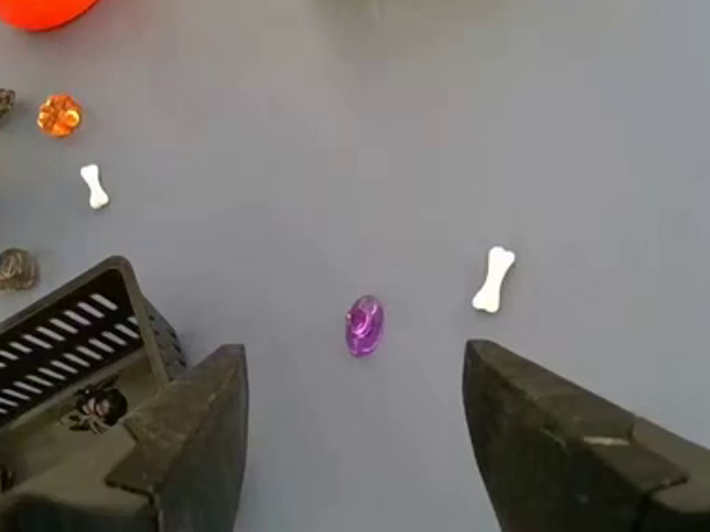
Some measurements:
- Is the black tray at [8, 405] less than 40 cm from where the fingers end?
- yes
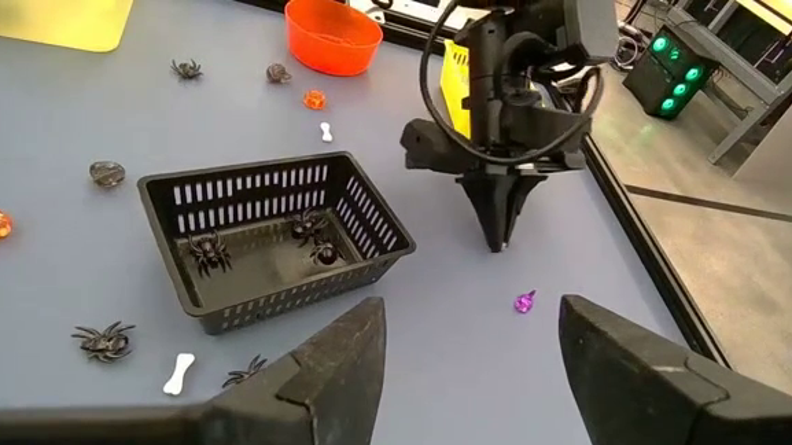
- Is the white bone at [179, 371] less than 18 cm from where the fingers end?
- no
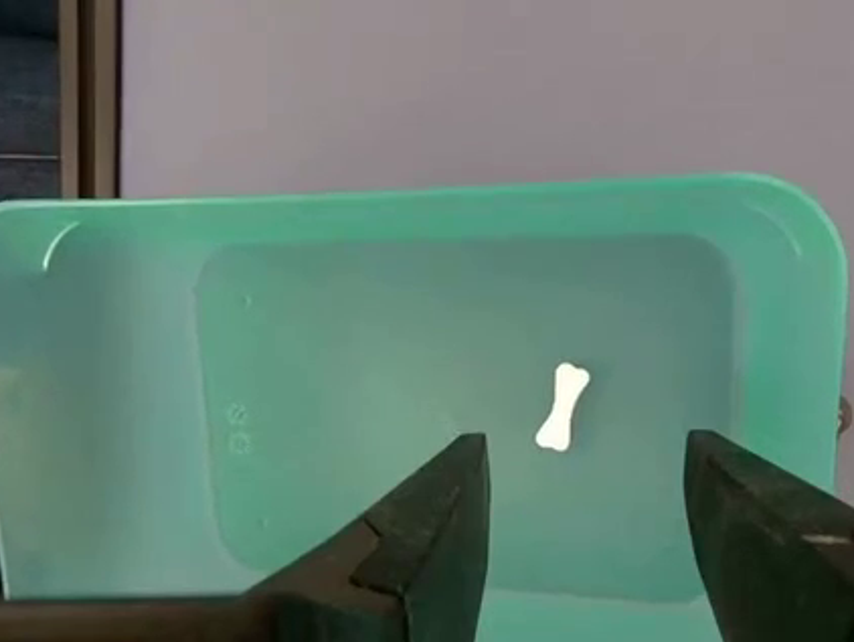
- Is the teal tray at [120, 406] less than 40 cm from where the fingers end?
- yes
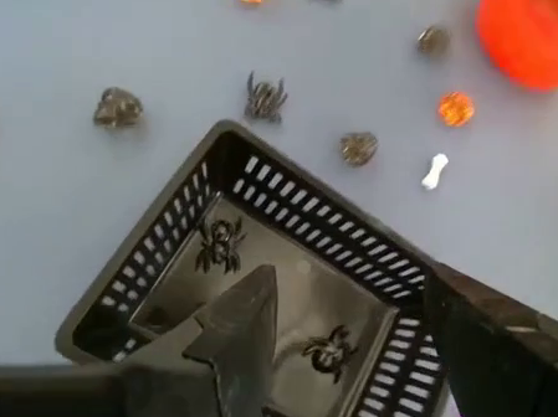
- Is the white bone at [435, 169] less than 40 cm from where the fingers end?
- yes
